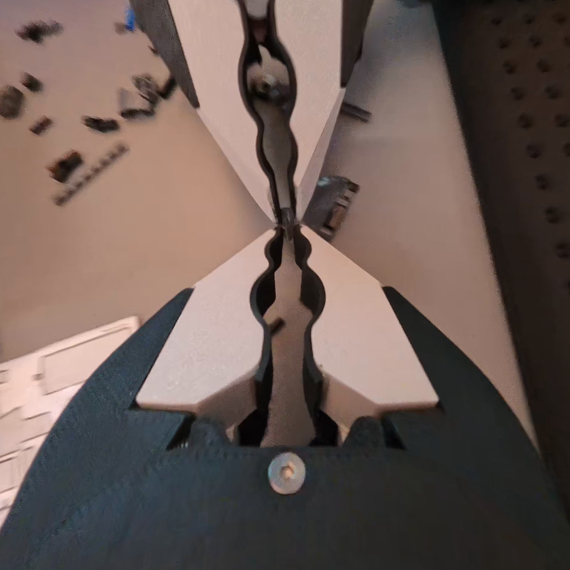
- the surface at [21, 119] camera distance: 0.235 m
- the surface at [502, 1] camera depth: 0.204 m
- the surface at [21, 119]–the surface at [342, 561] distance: 0.335 m
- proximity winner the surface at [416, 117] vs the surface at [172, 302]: the surface at [172, 302]
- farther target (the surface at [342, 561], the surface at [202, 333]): the surface at [202, 333]
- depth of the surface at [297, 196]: 0.146 m
